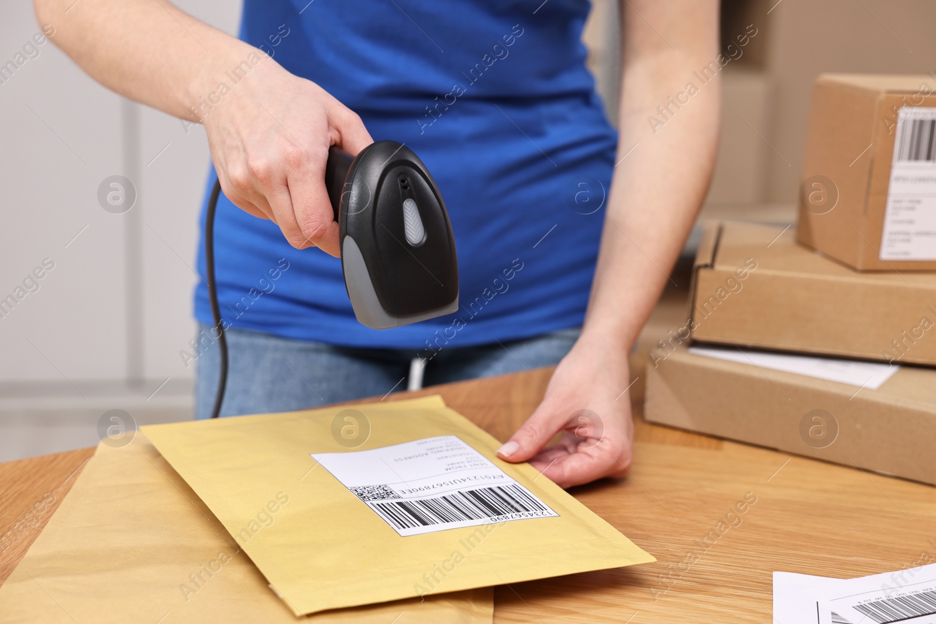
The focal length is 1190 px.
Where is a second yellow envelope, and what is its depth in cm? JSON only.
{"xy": [375, 520], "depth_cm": 65.9}
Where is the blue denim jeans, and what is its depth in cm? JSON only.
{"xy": [349, 371], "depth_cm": 97.4}
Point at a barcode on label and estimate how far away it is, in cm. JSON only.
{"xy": [461, 506], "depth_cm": 68.3}
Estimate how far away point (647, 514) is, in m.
0.735
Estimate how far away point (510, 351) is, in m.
0.998
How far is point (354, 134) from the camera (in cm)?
70.2
